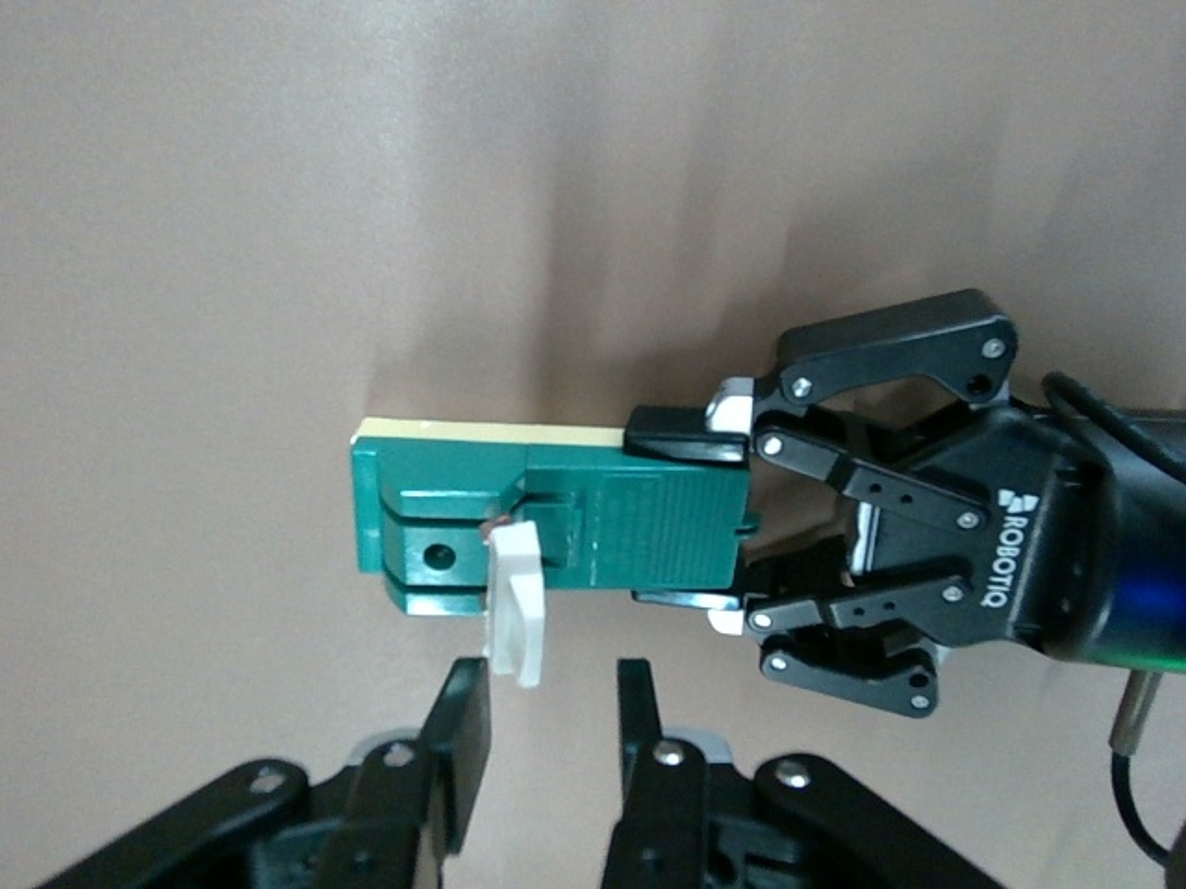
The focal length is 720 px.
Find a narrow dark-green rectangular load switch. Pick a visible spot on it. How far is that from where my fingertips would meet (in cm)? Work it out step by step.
Where the fingertips would meet: pixel (550, 708), depth ≈ 16.4 cm
Narrow dark-green rectangular load switch: pixel (623, 519), depth ≈ 21.5 cm
Forward = object depth − fingertip depth = 21.5 − 16.4 = 5.1 cm
Right of the fingertips ≈ 1.9 cm
Down from the fingertips ≈ -3.8 cm
Total distance = √(forward² + right² + down²) = √(5.1² + 1.9² + (-3.8)²) = 6.6 cm
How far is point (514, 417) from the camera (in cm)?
23.2
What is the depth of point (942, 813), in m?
0.318
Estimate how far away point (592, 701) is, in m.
0.280
